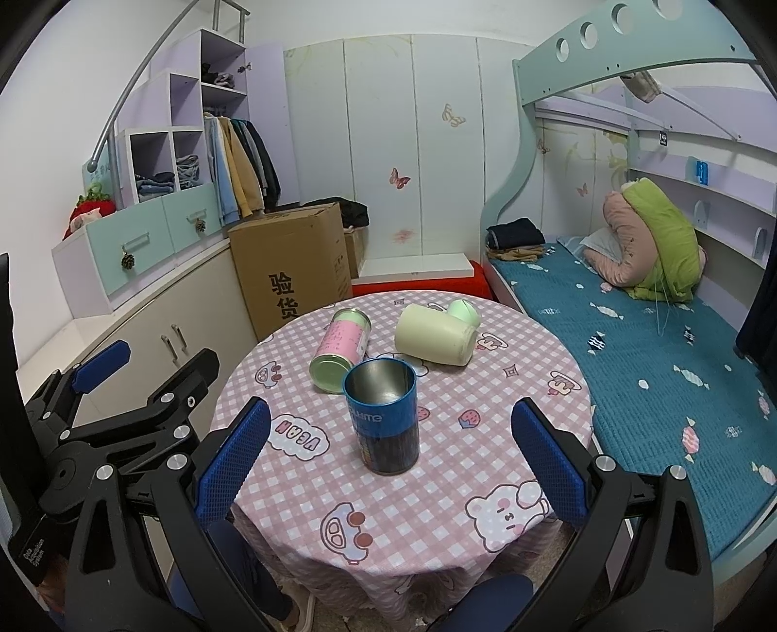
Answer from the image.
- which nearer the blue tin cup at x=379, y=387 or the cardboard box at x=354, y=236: blue tin cup
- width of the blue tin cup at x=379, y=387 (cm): 5.8
